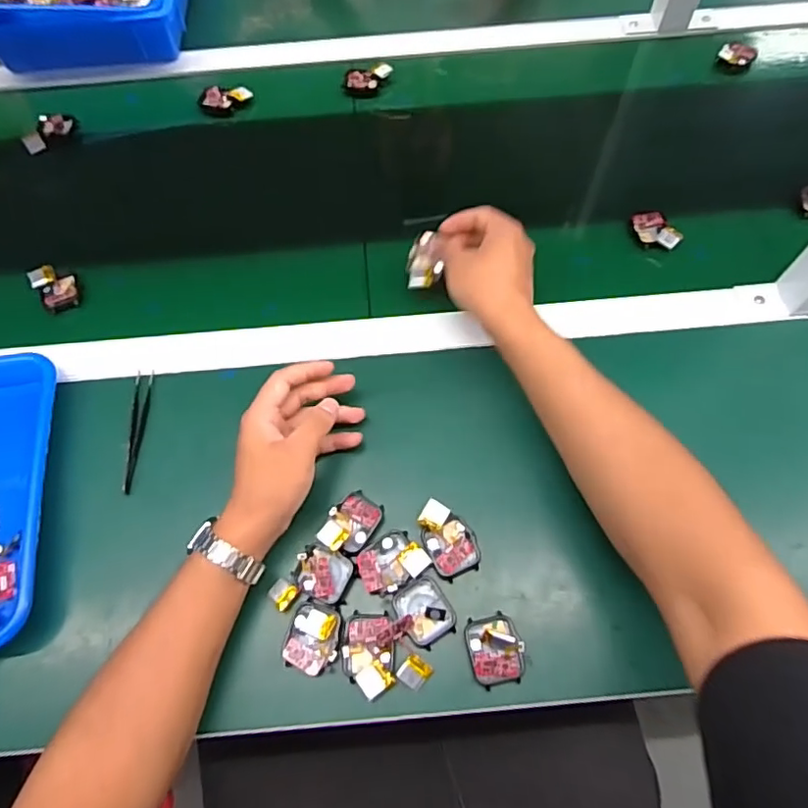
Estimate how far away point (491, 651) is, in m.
0.402
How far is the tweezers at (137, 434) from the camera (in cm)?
50.2
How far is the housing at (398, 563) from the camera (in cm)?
44.2
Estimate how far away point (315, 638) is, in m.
0.417
